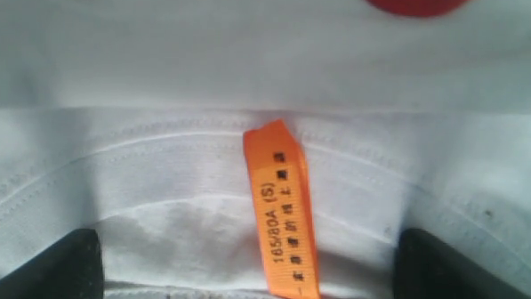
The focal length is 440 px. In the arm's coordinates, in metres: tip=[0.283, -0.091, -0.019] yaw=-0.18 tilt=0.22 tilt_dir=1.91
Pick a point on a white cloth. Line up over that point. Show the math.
White cloth: at (156, 179)
Where the gripper would land: (247, 256)
Gap right in the image ≈ -0.025 m
Gap up in the image ≈ 0.021 m
Image right, in the arm's axes = (cos(yaw), sin(yaw)) = (cos(-0.18), sin(-0.18)) = (0.984, -0.179)
Image up, in the arm's axes = (-sin(yaw), cos(yaw)) = (0.179, 0.984)
Move = gap right * image right + gap up * image up = -0.025 * (0.984, -0.179) + 0.021 * (0.179, 0.984) = (-0.021, 0.025) m
Target = tip + move = (0.283, -0.091) + (-0.021, 0.025) = (0.262, -0.066) m
Distance to move = sqrt((-0.021)^2 + 0.025^2) = 0.033 m
Already lined up (within 0.02 m)? 0.033 >= 0.02, so no
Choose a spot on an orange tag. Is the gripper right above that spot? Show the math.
Orange tag: at (277, 162)
Where the gripper would land: (247, 256)
Gap right in the image ≈ 0.007 m
Gap up in the image ≈ 0.030 m
Image right, in the arm's axes = (cos(yaw), sin(yaw)) = (cos(-0.18), sin(-0.18)) = (0.984, -0.179)
Image up, in the arm's axes = (-sin(yaw), cos(yaw)) = (0.179, 0.984)
Move = gap right * image right + gap up * image up = 0.007 * (0.984, -0.179) + 0.030 * (0.179, 0.984) = (0.012, 0.028) m
Target = tip + move = (0.283, -0.091) + (0.012, 0.028) = (0.295, -0.063) m
Distance to move = sqrt(0.012^2 + 0.028^2) = 0.030 m
Lined up (within 0.02 m)? 0.030 >= 0.02, so no
